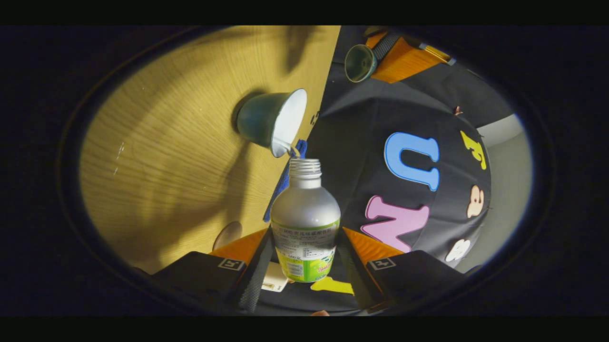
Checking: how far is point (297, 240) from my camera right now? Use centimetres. 11.7 centimetres, roughly.
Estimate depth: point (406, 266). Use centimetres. Roughly 6.4 centimetres from the viewpoint.
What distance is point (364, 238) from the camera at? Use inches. Roughly 4.6 inches.
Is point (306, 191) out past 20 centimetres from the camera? No.
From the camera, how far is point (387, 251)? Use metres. Close to 0.093 metres.
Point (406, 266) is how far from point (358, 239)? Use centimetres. roughly 5.5 centimetres
